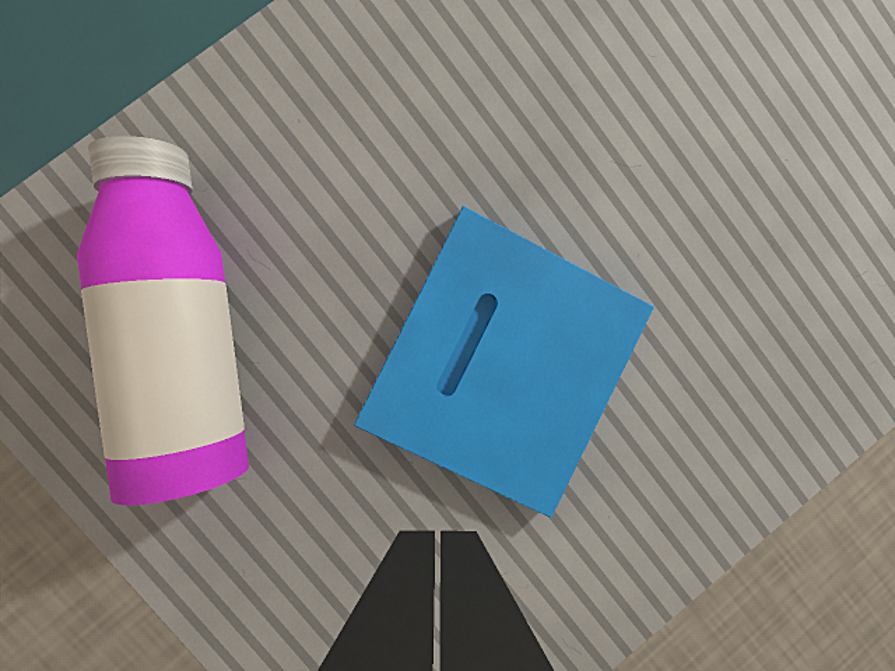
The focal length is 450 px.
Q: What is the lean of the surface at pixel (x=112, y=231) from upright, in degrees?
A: 69 degrees
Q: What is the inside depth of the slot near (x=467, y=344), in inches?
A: 0.2 inches
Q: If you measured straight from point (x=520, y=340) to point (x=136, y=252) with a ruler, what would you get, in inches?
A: 5.5 inches
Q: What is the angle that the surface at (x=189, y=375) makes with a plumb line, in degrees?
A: 49 degrees
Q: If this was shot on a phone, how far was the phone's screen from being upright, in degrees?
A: 85 degrees
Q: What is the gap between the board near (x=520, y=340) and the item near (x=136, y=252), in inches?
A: 1.6 inches
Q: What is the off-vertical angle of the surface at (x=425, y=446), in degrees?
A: 90 degrees
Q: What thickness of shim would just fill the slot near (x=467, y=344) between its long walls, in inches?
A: 0.3 inches
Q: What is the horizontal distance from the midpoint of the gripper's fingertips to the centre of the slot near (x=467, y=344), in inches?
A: 1.5 inches
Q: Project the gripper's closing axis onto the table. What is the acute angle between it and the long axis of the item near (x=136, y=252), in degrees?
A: 83 degrees
